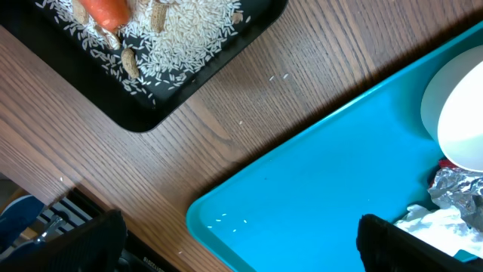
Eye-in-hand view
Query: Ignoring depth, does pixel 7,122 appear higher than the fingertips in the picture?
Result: Yes
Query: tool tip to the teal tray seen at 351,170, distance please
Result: 22.8 centimeters
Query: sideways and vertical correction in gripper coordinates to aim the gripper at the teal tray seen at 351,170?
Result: 12.7 centimeters to the right, then 8.8 centimeters down
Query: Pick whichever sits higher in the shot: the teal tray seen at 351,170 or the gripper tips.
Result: The teal tray seen at 351,170
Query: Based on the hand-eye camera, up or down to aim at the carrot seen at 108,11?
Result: Up
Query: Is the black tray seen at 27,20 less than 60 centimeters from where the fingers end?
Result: Yes
